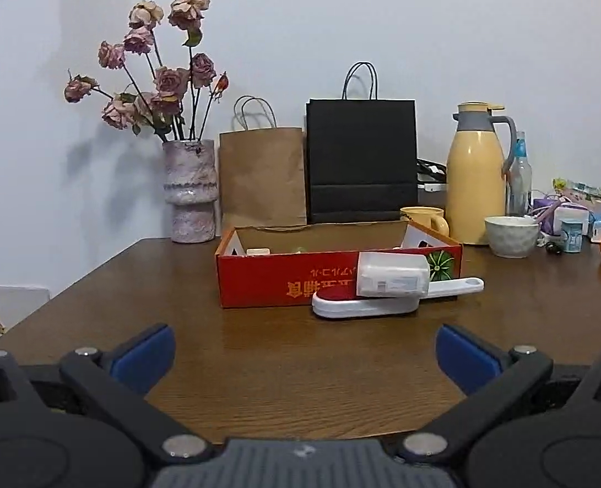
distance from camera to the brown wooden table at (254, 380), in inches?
~13.9 inches
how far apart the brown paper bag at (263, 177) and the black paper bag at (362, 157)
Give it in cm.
~23.8 centimeters
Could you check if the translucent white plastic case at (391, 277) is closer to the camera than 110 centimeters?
Yes
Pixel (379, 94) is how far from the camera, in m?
~0.999 meters
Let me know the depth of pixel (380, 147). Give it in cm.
~91.9 centimeters
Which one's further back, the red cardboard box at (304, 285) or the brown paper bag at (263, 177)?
The brown paper bag
